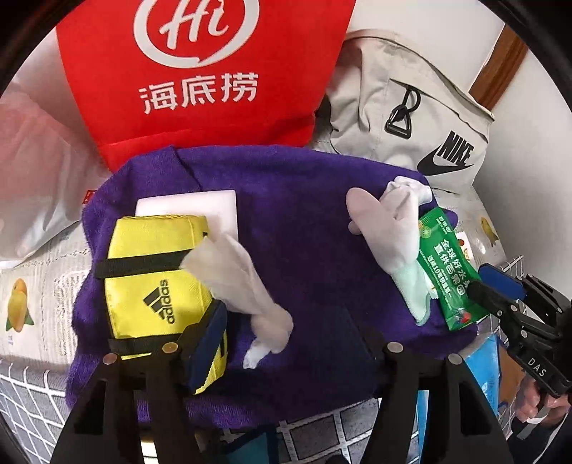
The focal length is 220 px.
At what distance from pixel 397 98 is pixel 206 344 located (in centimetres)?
27.2

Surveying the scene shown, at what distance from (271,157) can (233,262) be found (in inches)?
4.44

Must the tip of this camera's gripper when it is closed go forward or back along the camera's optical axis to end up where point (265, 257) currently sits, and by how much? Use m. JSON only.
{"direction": "forward", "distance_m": 0.044}

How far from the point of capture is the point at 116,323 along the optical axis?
9.6cm

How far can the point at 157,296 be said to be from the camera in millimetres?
109

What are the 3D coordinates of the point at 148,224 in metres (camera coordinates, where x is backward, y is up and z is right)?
(-0.106, 0.013, -0.075)

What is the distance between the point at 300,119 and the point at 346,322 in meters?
0.180

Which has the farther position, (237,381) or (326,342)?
(326,342)

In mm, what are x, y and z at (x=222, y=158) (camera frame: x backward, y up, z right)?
(-181, 81, -54)

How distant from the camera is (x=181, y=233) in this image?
0.115 meters

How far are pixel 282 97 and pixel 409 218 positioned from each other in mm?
146

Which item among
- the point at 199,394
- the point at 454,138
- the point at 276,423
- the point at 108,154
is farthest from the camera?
the point at 454,138

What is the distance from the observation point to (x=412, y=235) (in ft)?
0.511

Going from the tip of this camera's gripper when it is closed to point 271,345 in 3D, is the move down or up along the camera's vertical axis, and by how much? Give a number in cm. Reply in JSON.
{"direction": "down", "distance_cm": 2.8}

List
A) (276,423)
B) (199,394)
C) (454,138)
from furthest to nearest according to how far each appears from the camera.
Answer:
(454,138) > (276,423) > (199,394)

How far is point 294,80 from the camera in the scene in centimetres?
14.2

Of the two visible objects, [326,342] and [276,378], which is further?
[326,342]

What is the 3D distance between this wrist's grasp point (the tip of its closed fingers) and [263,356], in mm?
40

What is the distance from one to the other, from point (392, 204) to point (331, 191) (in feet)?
0.223

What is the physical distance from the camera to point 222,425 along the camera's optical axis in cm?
9.0

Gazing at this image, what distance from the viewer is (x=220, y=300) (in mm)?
112

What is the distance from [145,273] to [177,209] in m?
0.055

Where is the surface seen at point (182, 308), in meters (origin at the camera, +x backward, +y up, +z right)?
(-0.114, -0.035, -0.057)

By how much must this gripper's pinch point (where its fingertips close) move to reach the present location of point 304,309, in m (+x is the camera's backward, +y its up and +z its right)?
(-0.032, -0.013, 0.017)

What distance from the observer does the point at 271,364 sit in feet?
0.455

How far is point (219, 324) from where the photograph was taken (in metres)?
0.102
